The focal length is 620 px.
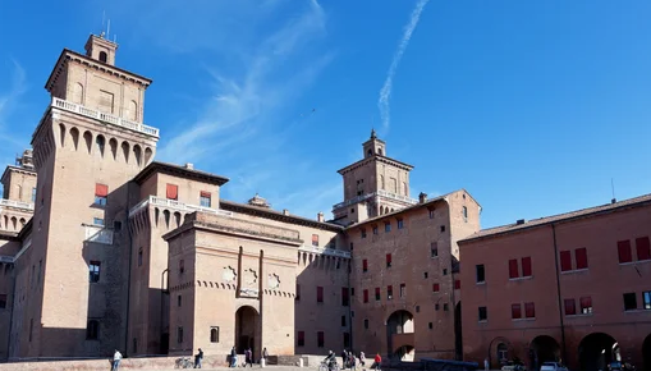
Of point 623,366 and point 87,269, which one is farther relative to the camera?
point 87,269

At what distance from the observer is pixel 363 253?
207 feet

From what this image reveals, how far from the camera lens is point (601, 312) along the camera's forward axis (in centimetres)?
3840

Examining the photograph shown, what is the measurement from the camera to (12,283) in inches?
2341

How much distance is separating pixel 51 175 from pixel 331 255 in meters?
28.0

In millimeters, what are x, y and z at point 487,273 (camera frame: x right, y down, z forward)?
(11800, 6378, 45418)

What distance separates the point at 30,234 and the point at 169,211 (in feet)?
57.7

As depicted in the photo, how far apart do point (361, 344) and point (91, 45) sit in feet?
123

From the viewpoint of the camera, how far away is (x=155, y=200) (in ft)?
154

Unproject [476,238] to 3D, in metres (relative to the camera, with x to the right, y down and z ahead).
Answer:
(11.17, 3.94, 46.25)

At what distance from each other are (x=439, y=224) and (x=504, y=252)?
10051mm

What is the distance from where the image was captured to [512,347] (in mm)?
42815

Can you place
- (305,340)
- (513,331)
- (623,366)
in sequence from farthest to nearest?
1. (305,340)
2. (513,331)
3. (623,366)

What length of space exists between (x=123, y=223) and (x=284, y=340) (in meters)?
17.4

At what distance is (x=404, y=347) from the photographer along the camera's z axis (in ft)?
188

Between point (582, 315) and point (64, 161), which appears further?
point (64, 161)

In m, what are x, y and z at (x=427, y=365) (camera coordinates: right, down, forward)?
(7.20, 12.68, 43.87)

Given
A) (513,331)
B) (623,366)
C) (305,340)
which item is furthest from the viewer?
(305,340)

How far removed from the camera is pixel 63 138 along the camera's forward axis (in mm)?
47183

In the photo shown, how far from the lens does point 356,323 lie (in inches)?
2444

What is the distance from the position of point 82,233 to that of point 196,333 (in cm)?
1572

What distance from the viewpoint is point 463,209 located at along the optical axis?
54378 millimetres

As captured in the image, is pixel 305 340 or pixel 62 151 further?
pixel 305 340
